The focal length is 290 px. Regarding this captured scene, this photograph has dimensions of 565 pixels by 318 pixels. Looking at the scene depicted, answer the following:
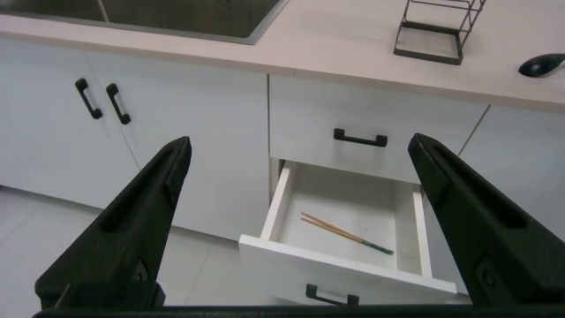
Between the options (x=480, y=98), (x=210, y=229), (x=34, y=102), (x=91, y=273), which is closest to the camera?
(x=91, y=273)

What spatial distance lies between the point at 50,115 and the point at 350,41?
783 millimetres

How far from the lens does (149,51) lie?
529 mm

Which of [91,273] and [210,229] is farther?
[210,229]

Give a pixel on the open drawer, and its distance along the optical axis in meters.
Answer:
(274, 208), 0.616 meters

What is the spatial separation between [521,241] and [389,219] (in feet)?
2.406

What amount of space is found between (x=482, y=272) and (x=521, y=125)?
0.540 metres

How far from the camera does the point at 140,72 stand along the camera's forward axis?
0.586 m

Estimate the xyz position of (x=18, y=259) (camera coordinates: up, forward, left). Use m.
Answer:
(-0.333, 1.014, 0.947)

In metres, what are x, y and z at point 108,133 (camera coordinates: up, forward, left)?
(0.084, 0.745, 0.459)

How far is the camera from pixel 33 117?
2.530ft

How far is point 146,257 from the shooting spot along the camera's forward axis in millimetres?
85

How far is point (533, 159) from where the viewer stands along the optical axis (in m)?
0.524

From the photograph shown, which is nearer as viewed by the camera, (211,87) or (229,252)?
(211,87)

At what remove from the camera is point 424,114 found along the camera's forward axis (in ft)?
1.676

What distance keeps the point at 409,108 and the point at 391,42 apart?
0.536ft

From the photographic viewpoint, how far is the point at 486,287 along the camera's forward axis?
82 mm

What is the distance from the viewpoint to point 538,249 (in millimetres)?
72
